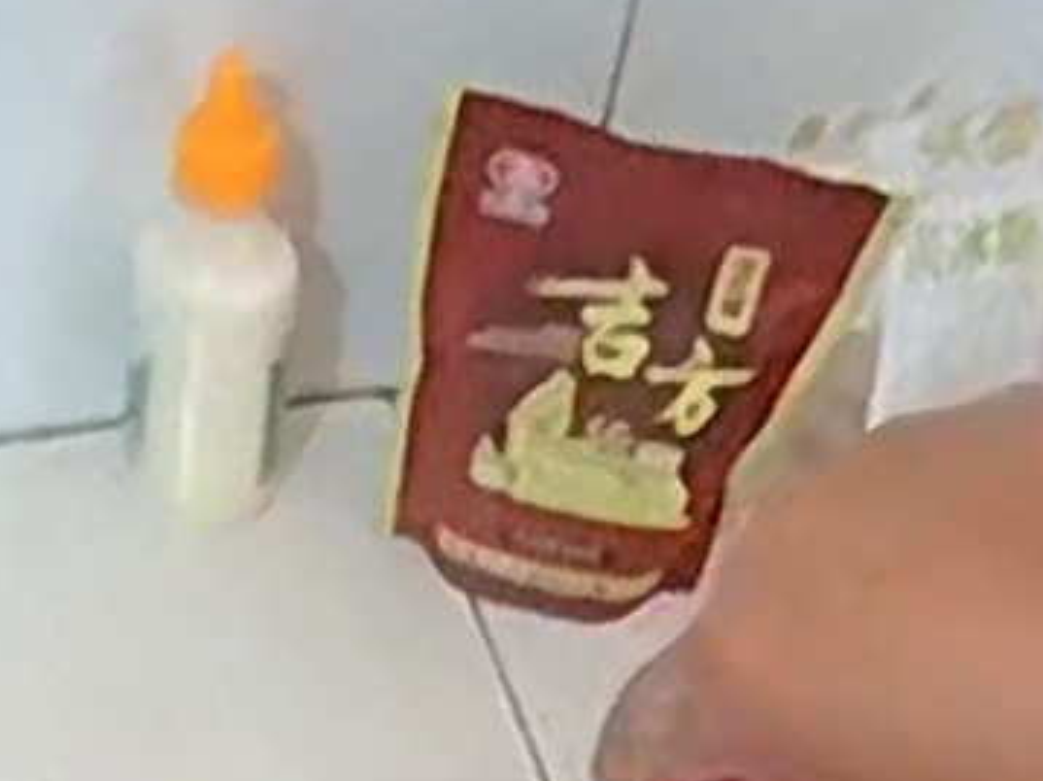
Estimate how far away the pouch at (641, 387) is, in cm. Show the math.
Edges: (685, 147), (571, 621)
Actual span ≈ 15.9 cm
Span in the image = √((685 − 571)² + (621 − 147)²) = 488 px
Focal length ≈ 2330 px
Distance from the camera = focal length × actual span / span in the image = 2330 × 15.9 / 488 = 75.9 cm
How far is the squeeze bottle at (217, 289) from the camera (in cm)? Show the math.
Edges: (217, 56), (217, 522)
Actual span ≈ 15.4 cm
Span in the image = 522 − 56 = 466 px
Distance from the camera = focal length × actual span / span in the image = 2330 × 15.4 / 466 = 77.0 cm
